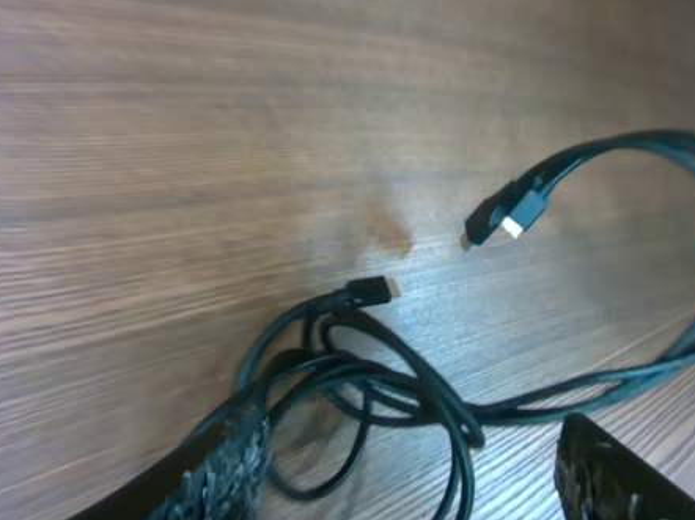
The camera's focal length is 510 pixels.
the small connector near [513, 208] along-axis offset from the gripper tips = 18.9cm
TCP lateral offset to the small connector near [513, 208] = right: 5.2cm
